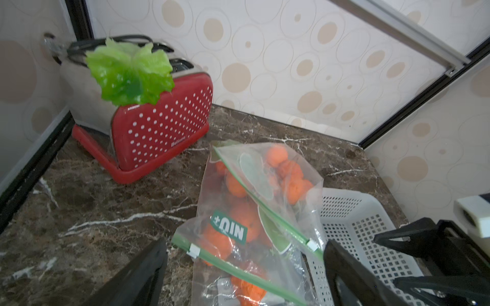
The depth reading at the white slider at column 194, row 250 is nine inches.
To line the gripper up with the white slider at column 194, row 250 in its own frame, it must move four inches down.
